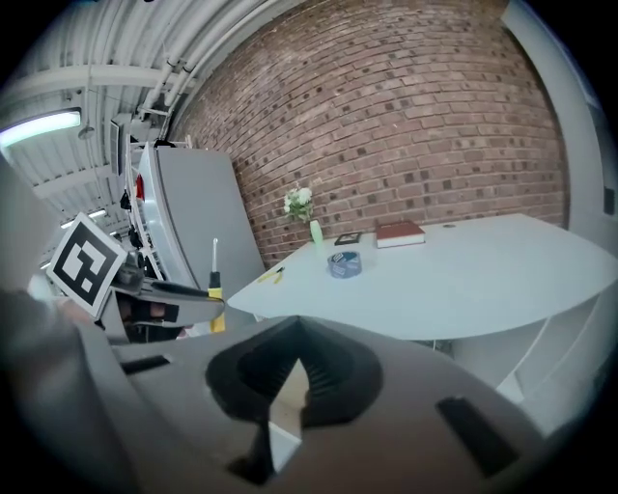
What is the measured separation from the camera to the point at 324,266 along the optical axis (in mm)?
469

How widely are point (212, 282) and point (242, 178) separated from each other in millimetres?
957

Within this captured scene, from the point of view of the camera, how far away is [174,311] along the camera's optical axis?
0.367 feet

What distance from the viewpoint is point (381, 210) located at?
643 millimetres

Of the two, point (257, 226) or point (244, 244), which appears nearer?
point (244, 244)

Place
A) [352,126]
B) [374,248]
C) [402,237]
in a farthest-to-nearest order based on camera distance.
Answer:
[352,126] > [374,248] > [402,237]

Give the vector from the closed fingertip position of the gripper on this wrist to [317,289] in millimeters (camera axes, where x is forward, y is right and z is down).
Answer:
(247, 38, 55)

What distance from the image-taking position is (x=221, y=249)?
0.746 m

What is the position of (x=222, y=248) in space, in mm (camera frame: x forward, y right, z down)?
(752, -458, 11)

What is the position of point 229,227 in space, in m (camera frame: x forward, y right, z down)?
(0.802, -0.444, -0.114)

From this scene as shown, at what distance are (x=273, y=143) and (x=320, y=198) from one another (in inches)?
17.11

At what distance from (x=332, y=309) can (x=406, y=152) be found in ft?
2.323

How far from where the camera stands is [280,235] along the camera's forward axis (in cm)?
94.5

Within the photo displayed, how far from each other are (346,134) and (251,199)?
0.699 meters

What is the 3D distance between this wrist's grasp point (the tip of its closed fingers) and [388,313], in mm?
198

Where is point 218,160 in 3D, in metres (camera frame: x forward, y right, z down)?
(0.753, -0.533, -0.535)

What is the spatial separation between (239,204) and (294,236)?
1.385 feet

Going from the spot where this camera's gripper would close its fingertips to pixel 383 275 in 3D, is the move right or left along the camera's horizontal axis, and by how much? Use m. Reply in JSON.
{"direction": "right", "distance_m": 0.200}

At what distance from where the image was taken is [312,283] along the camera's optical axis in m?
0.393

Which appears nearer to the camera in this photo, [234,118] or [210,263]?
[210,263]

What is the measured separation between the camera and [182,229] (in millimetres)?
564

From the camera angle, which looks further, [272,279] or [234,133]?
[234,133]

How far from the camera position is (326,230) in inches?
31.37

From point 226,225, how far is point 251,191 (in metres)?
0.297

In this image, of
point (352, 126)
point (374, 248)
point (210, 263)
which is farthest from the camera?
point (210, 263)

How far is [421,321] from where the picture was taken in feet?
0.573

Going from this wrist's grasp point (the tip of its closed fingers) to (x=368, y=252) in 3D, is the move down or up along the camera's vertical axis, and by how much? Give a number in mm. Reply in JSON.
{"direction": "up", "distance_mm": 33}
